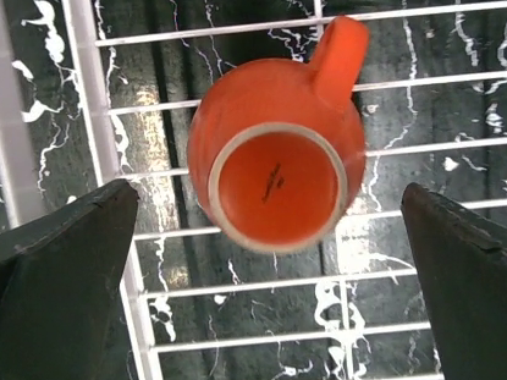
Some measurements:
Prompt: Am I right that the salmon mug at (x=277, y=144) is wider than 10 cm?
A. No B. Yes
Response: A. No

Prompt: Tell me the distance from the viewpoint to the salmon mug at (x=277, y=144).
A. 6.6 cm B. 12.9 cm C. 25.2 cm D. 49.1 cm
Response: B. 12.9 cm

